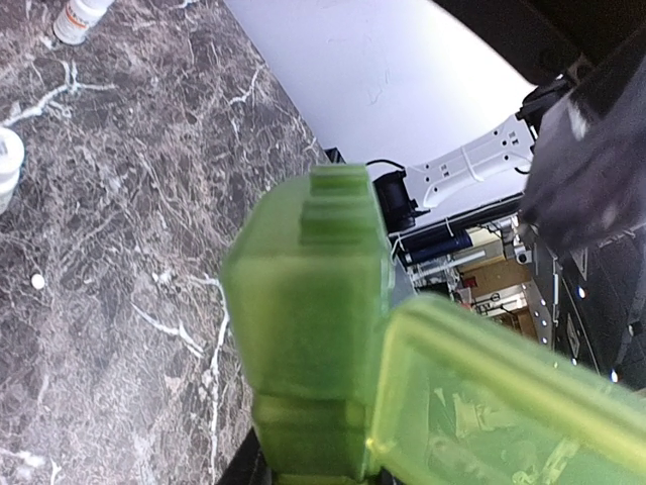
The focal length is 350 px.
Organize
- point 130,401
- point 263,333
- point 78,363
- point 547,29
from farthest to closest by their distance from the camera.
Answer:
point 130,401, point 78,363, point 547,29, point 263,333

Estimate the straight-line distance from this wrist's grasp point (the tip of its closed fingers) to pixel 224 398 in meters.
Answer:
0.194

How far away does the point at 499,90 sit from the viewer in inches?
23.13

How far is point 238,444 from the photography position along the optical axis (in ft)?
0.815

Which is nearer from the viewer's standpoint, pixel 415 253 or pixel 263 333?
pixel 263 333

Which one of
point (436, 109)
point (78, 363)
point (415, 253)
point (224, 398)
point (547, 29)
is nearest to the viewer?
point (547, 29)

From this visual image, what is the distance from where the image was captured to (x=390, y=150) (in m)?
0.719

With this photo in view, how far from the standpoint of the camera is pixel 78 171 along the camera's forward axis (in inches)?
7.87

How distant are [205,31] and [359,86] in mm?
331

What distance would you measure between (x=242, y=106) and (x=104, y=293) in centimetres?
32.2

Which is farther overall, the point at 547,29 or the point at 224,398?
the point at 224,398

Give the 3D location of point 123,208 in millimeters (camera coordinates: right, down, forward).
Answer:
(-141, -26, 229)

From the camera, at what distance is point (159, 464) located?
0.598ft

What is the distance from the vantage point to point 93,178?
0.210 metres

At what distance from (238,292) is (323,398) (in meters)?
0.022

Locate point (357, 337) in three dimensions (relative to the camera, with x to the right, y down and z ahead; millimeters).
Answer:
(6, 12, 43)

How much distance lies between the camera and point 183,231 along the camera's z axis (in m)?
0.278

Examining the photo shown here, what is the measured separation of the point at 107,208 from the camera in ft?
0.708

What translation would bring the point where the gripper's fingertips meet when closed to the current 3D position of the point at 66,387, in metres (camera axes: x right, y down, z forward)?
(-0.144, 0.028, 0.059)

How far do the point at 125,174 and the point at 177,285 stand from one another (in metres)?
0.096

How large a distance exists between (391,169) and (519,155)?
0.384m

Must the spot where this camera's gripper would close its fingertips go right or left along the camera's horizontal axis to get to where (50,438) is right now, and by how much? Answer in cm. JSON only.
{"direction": "left", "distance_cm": 14.6}

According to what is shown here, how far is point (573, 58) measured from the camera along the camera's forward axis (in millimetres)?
68

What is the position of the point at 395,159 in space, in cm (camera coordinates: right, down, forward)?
(17.8, -18.6, 73.5)

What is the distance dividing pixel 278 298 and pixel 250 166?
0.383 m

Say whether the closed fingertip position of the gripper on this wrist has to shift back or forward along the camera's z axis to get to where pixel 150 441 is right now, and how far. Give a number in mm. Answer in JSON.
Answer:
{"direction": "forward", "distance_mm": 93}
